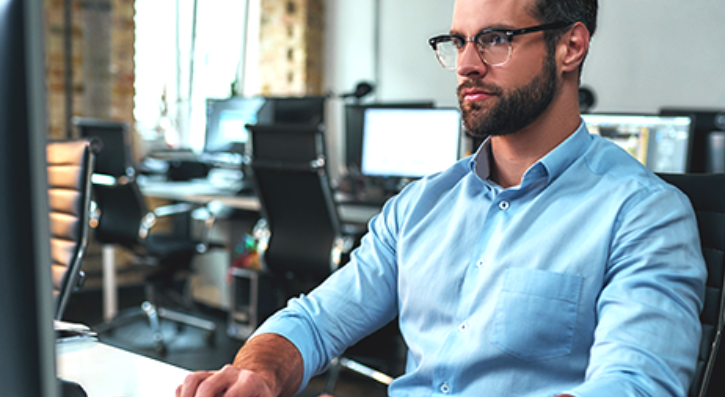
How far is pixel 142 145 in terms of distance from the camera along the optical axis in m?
5.77

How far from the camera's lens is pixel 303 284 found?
3509 mm

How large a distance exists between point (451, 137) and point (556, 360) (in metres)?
2.75

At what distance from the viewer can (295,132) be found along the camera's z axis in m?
3.12

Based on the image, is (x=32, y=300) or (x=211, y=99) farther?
(x=211, y=99)

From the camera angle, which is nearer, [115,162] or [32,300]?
[32,300]

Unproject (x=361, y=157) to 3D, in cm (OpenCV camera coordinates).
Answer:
(0, -22, 421)

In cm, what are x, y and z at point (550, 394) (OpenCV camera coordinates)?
(26, 27, 110)

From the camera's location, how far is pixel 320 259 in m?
3.24

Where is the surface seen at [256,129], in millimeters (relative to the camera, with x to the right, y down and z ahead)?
(-436, -284, 3261)

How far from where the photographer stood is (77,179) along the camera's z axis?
202 centimetres

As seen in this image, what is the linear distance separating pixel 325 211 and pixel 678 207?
217 centimetres

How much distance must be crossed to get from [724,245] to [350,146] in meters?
3.30

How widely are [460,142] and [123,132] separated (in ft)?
5.41

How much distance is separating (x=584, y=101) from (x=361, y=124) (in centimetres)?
122

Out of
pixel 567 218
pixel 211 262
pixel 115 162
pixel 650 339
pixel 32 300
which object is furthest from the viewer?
pixel 211 262

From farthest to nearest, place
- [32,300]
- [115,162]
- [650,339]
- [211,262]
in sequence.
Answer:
[211,262] → [115,162] → [650,339] → [32,300]

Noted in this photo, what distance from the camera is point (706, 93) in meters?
4.90

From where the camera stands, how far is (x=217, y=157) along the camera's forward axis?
15.9 ft

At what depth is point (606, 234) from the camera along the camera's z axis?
1089 millimetres

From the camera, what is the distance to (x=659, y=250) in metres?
1.03

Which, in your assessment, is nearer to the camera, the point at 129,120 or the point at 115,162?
the point at 115,162

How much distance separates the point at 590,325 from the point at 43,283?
76 cm
